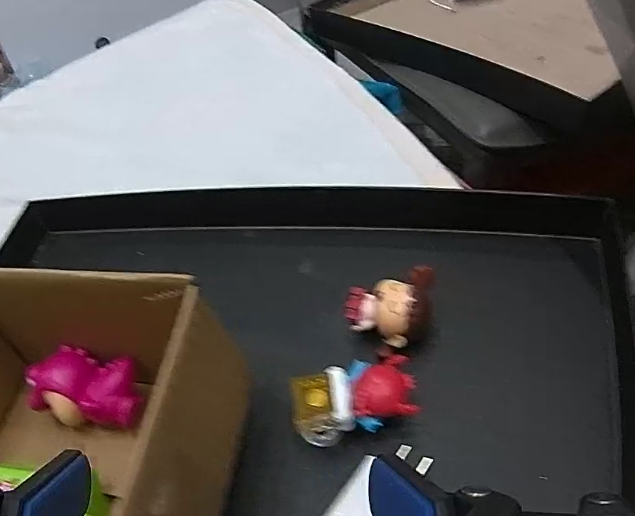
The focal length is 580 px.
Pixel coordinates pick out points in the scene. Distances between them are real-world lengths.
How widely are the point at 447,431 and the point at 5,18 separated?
154.3 centimetres

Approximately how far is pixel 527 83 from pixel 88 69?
47.6 cm

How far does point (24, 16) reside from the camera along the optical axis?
1.330 metres

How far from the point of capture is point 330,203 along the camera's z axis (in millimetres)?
360

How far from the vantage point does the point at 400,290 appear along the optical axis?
0.302 m

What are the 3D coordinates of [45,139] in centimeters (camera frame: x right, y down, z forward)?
(-26.9, -12.6, 53.6)

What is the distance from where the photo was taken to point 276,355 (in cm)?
32.0

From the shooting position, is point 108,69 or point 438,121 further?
point 108,69

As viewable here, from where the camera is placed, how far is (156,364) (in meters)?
0.285

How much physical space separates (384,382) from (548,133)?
29.3cm

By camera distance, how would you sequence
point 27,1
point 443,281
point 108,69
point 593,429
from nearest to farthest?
point 593,429
point 443,281
point 108,69
point 27,1

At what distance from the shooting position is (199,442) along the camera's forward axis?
9.10 inches

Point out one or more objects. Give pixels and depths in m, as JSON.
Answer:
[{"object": "dark side table", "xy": [485, 32], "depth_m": 0.582}, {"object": "black tray", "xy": [524, 306], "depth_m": 0.317}]

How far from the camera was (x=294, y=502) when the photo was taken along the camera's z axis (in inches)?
10.44

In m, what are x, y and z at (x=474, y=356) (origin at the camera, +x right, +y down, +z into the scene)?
(0.085, 0.051, 0.303)

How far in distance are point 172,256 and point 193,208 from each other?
3.5 centimetres

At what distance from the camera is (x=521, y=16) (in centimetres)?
60.6

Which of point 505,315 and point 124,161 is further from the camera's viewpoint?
point 124,161
